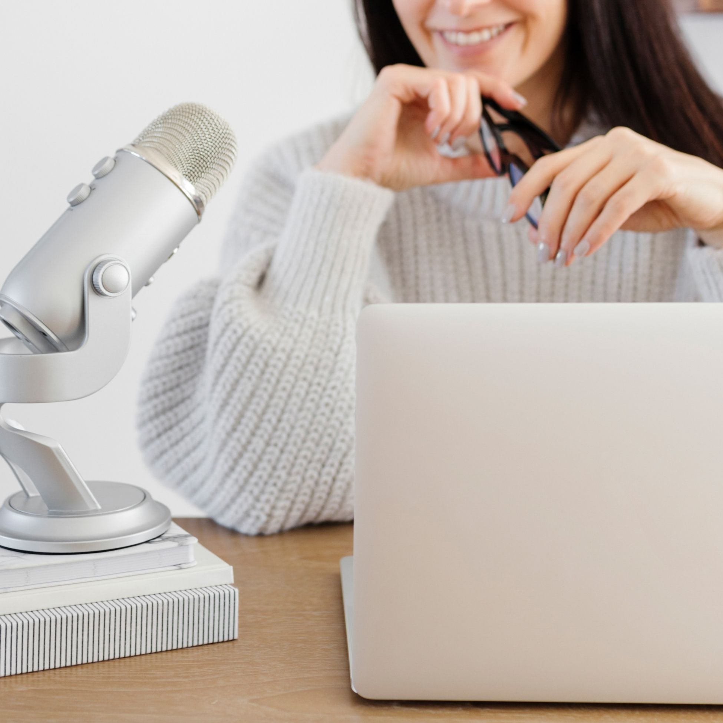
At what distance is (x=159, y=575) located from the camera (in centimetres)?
42

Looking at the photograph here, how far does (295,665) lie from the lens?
41cm

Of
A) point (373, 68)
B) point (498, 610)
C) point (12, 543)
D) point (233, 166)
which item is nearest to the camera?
point (498, 610)

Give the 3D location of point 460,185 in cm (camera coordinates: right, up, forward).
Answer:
(14, 25, 106)

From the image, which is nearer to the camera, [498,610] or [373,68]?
[498,610]

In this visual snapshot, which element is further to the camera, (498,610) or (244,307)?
(244,307)

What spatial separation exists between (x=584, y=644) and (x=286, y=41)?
1.79 m

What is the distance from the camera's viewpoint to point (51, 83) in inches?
67.6

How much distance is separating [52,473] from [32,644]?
90 mm

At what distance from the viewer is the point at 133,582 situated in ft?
1.35

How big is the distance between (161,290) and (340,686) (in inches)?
59.7

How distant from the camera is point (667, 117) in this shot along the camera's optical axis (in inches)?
37.5

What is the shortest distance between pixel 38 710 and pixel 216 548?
0.28 meters

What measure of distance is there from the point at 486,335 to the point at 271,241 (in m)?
0.57

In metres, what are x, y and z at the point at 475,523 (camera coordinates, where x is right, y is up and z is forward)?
(0.05, -0.07, 0.35)

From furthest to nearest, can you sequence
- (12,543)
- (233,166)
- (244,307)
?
(244,307)
(233,166)
(12,543)

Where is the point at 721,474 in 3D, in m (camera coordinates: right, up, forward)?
(0.16, -0.05, 0.34)

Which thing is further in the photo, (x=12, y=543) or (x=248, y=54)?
(x=248, y=54)

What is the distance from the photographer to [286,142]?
103 centimetres

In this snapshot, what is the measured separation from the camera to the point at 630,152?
65 centimetres

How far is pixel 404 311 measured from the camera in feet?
1.16

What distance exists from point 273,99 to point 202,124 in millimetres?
1460

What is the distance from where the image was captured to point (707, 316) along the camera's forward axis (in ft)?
1.12
